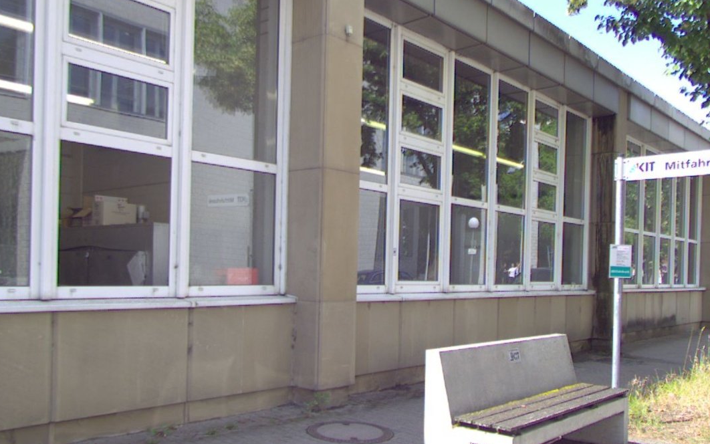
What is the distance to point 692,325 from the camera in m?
17.1

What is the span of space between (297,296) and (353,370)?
1140 millimetres

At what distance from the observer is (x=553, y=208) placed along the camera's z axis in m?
11.4

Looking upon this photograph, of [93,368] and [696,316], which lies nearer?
[93,368]

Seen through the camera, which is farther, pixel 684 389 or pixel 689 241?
pixel 689 241

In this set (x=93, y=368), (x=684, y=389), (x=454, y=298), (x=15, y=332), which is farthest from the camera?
(x=454, y=298)

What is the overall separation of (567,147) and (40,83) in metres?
10.1

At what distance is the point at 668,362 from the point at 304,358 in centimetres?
712

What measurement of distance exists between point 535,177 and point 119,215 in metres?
6.58

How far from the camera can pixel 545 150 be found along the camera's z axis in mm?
13037

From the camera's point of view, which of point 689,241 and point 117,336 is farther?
point 689,241

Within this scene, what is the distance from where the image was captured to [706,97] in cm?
737

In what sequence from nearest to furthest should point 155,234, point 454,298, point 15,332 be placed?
point 15,332, point 155,234, point 454,298

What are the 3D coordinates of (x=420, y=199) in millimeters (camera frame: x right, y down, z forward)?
(809, -261, 8337)

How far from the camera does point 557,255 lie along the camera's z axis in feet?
37.6

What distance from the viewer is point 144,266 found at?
255 inches

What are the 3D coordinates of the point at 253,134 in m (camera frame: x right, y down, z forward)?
(-1.12, -0.92, 7.34)

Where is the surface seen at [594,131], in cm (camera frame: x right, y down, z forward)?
(443, -160, 1258)

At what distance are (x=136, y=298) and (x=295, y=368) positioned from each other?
184 cm

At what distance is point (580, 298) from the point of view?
11751 millimetres

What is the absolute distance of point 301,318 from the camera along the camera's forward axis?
21.1ft

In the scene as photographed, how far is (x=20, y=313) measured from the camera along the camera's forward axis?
453cm

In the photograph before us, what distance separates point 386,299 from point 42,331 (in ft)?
12.9
